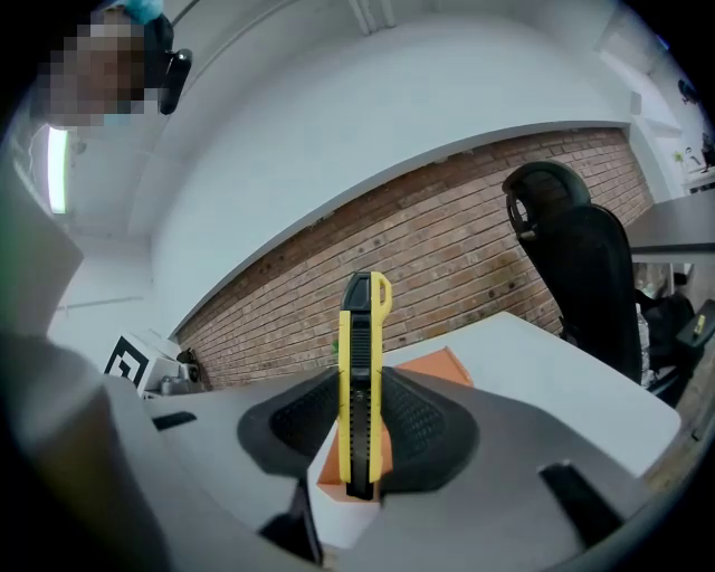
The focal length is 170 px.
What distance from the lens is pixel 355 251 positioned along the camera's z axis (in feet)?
2.636

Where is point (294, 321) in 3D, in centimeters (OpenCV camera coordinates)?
(-39.2, 20.5, 94.2)

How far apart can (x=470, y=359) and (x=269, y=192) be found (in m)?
1.107

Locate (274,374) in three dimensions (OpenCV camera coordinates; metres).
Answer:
(-0.618, 0.630, 1.044)

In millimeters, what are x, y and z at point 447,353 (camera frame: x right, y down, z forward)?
(189, 147, 332)

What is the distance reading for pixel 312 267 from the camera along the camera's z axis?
0.879 meters

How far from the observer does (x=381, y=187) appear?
73.9 centimetres

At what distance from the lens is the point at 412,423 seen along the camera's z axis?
71mm

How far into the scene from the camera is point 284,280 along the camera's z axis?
941 millimetres

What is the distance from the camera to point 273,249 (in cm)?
94.9

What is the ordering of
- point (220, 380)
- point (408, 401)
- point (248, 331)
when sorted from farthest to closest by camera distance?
point (220, 380) → point (248, 331) → point (408, 401)

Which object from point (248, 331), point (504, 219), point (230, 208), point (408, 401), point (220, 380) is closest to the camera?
point (408, 401)

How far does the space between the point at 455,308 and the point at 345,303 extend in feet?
2.377

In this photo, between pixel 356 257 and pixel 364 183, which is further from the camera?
pixel 356 257

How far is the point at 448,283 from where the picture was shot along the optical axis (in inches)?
27.27

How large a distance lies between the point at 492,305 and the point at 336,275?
2.456 ft

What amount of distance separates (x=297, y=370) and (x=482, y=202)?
136.0cm

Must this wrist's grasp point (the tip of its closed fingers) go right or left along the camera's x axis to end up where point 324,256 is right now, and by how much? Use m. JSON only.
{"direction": "left", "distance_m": 0.182}

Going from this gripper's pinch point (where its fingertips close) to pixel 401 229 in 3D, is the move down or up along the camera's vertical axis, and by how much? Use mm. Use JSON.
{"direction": "up", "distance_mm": 312}

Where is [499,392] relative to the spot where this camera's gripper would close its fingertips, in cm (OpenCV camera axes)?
(26.5, 14.5, 12.2)

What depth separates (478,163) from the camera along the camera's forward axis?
1.957 feet

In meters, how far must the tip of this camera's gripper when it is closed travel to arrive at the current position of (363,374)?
0.011

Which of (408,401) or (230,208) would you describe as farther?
(230,208)

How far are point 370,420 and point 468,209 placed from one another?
2.756ft

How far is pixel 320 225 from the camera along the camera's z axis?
84.7cm

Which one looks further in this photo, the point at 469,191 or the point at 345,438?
the point at 469,191

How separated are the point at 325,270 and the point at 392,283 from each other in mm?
348
